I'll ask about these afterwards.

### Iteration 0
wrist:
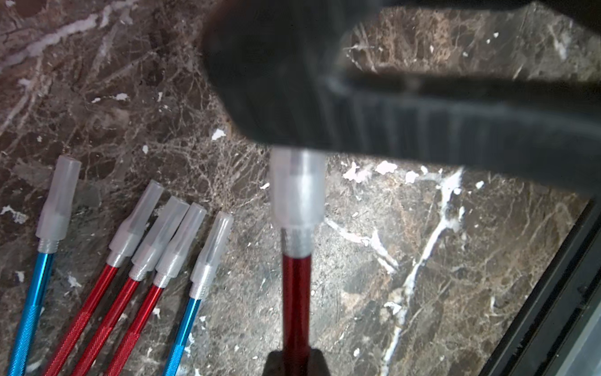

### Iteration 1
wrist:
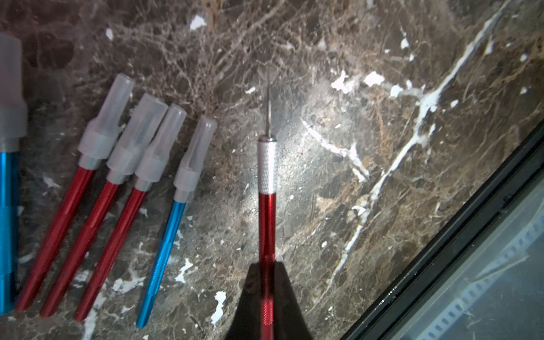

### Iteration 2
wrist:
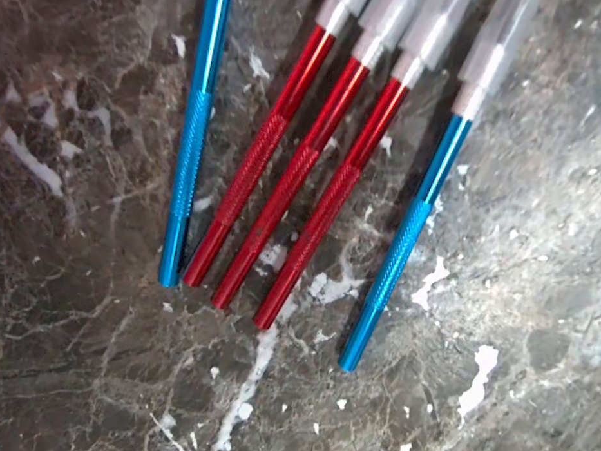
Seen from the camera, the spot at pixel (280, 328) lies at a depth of 17.0 cm.
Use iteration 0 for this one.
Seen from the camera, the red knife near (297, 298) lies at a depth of 7.6 cm.
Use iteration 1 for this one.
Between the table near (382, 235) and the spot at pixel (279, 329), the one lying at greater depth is the table near (382, 235).
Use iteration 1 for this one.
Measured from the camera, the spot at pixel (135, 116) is 9.7 cm away.
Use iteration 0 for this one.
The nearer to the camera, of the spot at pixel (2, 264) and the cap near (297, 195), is the cap near (297, 195).
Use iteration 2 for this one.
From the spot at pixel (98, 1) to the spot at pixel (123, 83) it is 2.3 cm.
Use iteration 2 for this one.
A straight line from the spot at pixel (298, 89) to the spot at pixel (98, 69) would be 6.8 cm long.
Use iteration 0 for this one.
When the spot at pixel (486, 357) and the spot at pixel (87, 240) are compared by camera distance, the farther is the spot at pixel (486, 357).
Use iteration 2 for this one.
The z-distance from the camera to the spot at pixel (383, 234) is 15.3 cm.
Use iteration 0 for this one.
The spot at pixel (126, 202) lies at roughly 17.0 cm from the camera.
